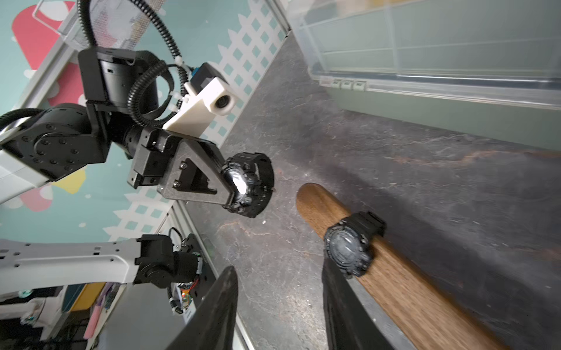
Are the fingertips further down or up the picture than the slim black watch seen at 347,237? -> down
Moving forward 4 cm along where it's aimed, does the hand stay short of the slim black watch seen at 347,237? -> yes
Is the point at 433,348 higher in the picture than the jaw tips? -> no
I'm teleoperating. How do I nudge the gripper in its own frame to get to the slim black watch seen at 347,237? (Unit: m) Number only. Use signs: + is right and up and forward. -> 0.078, -0.071, 0.101
